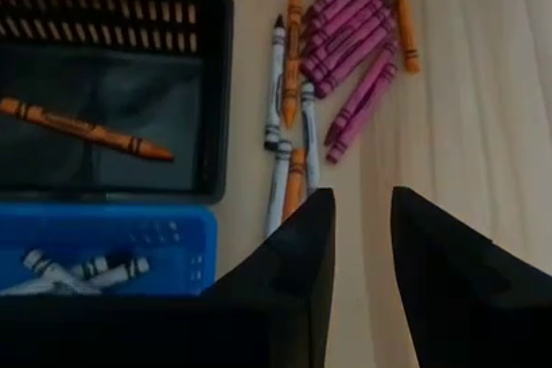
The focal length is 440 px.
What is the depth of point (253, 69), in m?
0.276
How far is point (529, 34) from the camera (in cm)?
33.8
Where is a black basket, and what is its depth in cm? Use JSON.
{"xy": [107, 50], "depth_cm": 25.6}
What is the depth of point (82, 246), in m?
0.216
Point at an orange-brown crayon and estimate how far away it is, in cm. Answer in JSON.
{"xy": [28, 112], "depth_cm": 23.1}
